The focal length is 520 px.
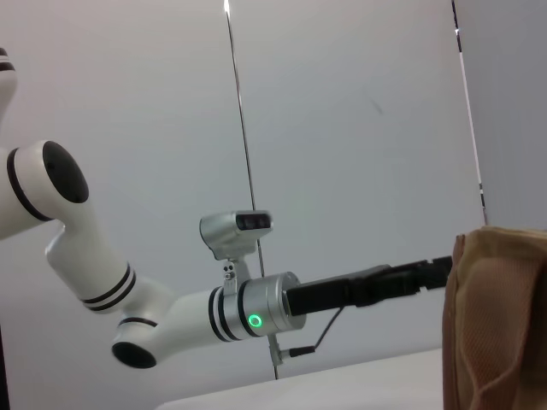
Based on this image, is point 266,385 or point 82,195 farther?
point 266,385

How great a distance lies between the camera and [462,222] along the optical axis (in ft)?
2.998

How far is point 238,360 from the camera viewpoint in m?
0.839

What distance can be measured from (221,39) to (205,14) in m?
0.049

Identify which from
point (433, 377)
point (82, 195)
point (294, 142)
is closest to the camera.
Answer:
point (82, 195)

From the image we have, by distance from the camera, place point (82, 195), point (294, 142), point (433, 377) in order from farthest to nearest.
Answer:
point (294, 142) > point (433, 377) > point (82, 195)

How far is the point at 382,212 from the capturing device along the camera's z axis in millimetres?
894

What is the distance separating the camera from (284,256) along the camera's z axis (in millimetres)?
865

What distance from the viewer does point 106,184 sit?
2.720ft

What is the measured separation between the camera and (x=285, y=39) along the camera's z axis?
0.884m

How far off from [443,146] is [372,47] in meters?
0.213

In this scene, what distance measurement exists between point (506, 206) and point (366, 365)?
35.2cm

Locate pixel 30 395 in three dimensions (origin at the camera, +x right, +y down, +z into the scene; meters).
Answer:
(-0.377, 0.287, 0.792)

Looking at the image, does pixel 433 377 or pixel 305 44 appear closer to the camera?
pixel 433 377

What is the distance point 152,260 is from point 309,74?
1.339 ft

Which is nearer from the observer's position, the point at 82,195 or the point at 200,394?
the point at 82,195

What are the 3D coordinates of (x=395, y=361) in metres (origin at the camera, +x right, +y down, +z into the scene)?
(0.191, 0.257, 0.858)

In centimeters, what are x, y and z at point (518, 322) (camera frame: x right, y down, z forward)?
(12.5, 6.1, 27.4)

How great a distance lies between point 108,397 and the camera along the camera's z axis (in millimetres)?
808

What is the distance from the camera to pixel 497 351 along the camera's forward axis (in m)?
0.280

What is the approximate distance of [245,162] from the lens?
864 millimetres

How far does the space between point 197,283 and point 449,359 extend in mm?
580

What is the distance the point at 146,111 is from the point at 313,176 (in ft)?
0.965
